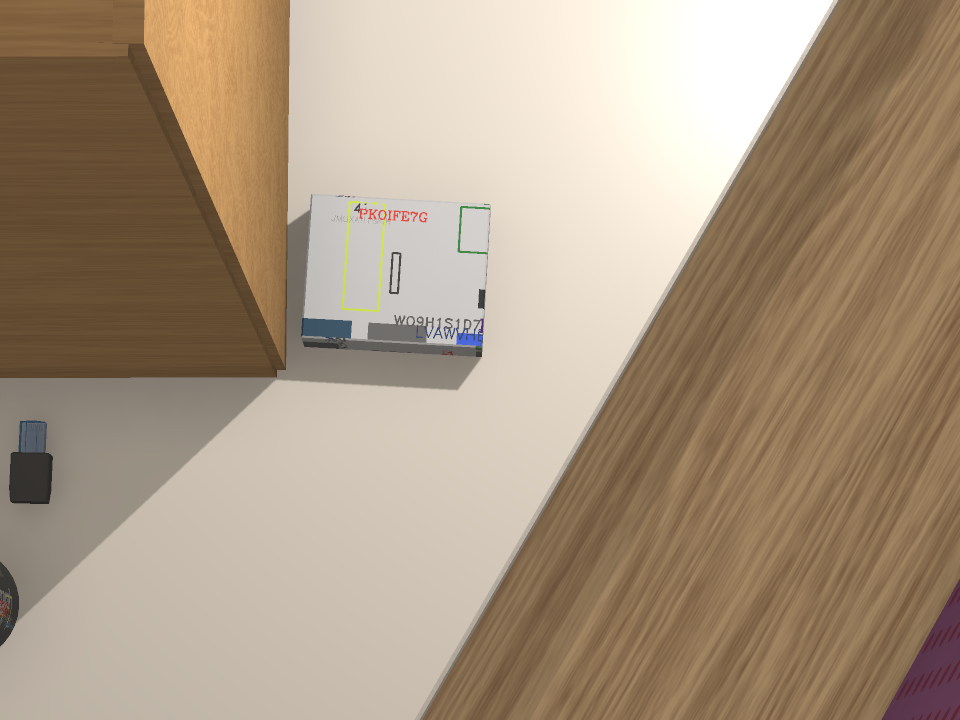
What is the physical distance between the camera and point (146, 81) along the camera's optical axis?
0.835 metres

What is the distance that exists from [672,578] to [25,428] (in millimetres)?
833

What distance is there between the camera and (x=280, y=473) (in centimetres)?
134.4

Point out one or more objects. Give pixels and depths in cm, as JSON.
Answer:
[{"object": "box", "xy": [396, 275], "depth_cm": 133.1}]

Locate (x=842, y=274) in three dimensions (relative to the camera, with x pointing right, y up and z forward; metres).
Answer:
(0.267, 0.063, 2.120)

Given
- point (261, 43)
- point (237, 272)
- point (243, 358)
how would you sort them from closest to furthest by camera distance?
1. point (237, 272)
2. point (261, 43)
3. point (243, 358)

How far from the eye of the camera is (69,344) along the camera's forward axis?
1.260 meters

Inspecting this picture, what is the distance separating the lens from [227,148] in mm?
1050

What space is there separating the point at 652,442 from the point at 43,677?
2.764 ft

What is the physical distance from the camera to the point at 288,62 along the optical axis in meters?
1.371

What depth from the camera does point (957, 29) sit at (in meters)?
2.150

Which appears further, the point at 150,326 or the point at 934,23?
the point at 934,23

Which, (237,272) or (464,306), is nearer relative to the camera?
(237,272)

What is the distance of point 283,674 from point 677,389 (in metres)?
0.822

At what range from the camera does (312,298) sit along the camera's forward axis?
1.329m

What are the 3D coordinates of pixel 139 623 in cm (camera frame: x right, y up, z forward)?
(-15.8, -12.2, 133.3)

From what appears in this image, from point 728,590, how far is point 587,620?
10.4 cm

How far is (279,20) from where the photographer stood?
1.312 meters
